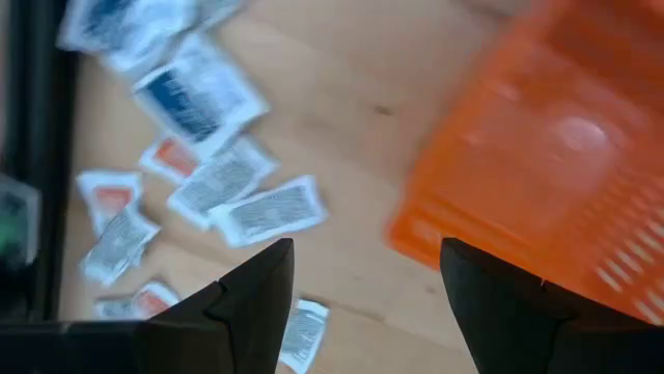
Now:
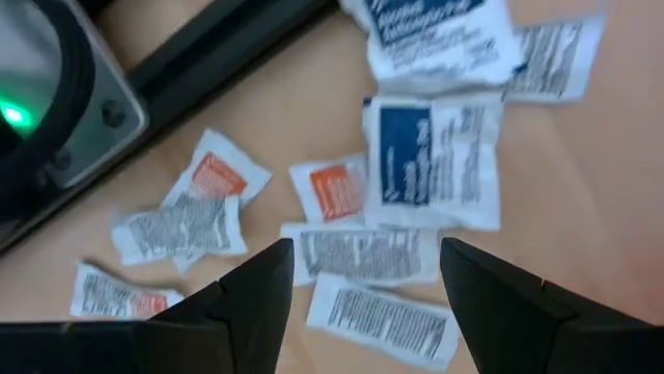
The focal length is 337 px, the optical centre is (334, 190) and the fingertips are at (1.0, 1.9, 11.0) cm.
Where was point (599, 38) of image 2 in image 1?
out of view
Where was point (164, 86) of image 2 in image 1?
[29, 166]
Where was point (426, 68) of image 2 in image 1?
[142, 48]
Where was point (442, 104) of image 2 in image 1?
[171, 61]
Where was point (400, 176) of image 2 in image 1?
[190, 119]
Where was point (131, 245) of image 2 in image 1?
[101, 272]
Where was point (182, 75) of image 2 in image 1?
[30, 153]
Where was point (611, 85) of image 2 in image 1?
out of view
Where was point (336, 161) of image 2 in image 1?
[159, 139]
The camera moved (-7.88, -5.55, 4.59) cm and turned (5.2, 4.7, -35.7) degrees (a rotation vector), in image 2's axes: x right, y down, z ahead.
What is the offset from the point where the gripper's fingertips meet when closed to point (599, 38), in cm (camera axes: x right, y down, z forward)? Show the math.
Match in image 1: out of view, so can't triangulate
Estimated depth ≈ 10.6 cm
Right of the camera = (x - centre x) × depth / focal length = (599 - 334) × 10.6 / 337 = 8.3 cm
Down from the camera = (y - centre y) × depth / focal length = (38 - 190) × 10.6 / 337 = -4.8 cm
From the fingertips = (right, down, depth) - fingertips = (8.3, -4.8, 10.6) - (1.0, 1.9, 11.0) = (7.3, -6.7, -0.4) cm
Between the fingers? no
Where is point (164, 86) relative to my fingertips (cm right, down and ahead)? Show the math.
Match in image 1: (29, 166)
Lens distortion: small
With the camera's turn undone = (29, 166) rotated by (-5.2, -4.7, 35.7) degrees = (54, 4)
Disparity in x = 54 - 164 = -110 px
Pixels from centre = 54 - 334 = -280 px
Depth = (focal length × move right - pixels from centre × move ahead) / disparity = (337 × (-7.88) - (-280) × 4.59) / (-110) = (-2655.56 - (-1285.2)) / (-110) = -1370.36 / (-110) = 12.5 cm
Right of the camera = (x - centre x) × depth / focal length = (164 - 334) × 12.5 / 337 = -6.3 cm
Down from the camera = (y - centre y) × depth / focal length = (86 - 190) × 12.5 / 337 = -3.9 cm
From the fingertips = (right, down, depth) - fingertips = (-6.3, -3.9, 12.5) - (1.0, 1.9, 11.0) = (-7.3, -5.8, 1.5) cm
Between the fingers? no
